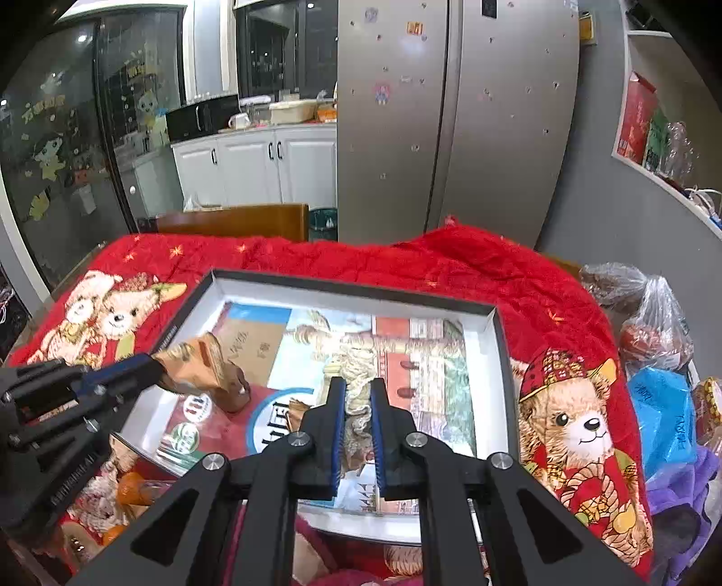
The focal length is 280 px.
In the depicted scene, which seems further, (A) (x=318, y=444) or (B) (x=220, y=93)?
(B) (x=220, y=93)

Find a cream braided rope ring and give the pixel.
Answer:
(357, 379)

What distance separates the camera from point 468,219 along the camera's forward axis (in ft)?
3.384

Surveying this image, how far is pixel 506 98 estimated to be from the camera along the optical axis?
64.6 cm

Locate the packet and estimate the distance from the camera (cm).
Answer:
(196,361), 16.2 cm

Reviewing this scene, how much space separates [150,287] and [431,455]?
411 millimetres

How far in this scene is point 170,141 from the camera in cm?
136.7

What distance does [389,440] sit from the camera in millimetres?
78

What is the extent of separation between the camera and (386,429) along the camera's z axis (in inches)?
3.23

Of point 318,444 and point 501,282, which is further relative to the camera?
point 501,282

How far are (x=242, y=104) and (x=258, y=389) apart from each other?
6.713 feet

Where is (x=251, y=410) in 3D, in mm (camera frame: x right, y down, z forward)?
(-85, 82, 206)

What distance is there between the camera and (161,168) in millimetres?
1532

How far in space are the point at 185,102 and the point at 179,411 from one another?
236.9 cm

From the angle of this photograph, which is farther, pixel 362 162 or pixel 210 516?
pixel 362 162

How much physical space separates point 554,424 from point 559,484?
57mm

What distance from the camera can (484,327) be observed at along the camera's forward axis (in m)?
0.251

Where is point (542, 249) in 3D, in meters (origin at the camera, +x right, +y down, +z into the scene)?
(0.845, -0.280, 1.027)

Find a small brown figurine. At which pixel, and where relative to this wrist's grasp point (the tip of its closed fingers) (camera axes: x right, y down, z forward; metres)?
[235,392], offset (-0.093, 0.026, 0.062)

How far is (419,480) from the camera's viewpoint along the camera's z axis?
0.065 metres
